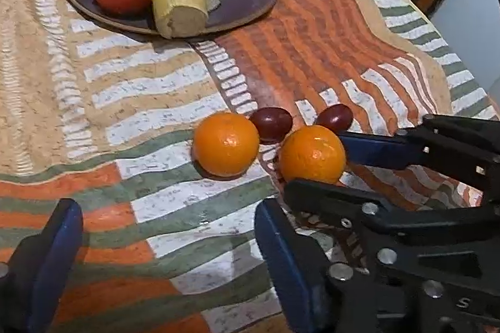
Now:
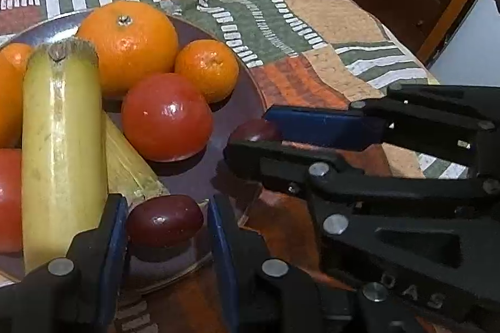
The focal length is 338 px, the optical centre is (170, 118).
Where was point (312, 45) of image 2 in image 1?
out of view
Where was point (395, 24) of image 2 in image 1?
out of view
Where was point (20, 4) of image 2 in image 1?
out of view
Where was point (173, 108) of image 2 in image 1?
out of view
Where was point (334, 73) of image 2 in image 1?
out of view
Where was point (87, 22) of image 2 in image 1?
out of view
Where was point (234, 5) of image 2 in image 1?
out of view
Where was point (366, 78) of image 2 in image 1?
out of view
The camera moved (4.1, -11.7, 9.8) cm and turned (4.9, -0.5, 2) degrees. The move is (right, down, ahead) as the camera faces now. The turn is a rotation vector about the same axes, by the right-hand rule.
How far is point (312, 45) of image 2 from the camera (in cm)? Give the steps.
Same point in image 1: out of view, so can't triangulate
Estimated depth ≈ 25.5 cm
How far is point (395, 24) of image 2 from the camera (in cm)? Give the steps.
Same point in image 1: out of view, so can't triangulate
Estimated depth ≈ 150.8 cm
